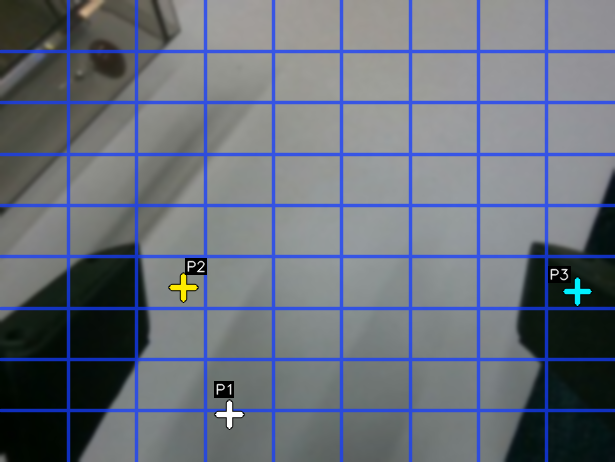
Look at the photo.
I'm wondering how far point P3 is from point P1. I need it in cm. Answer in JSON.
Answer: {"estimate_cm": 9.4}
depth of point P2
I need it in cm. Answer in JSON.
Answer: {"estimate_cm": 13.6}
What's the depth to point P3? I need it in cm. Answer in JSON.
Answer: {"estimate_cm": 7.5}
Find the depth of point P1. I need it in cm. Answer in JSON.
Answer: {"estimate_cm": 12.0}
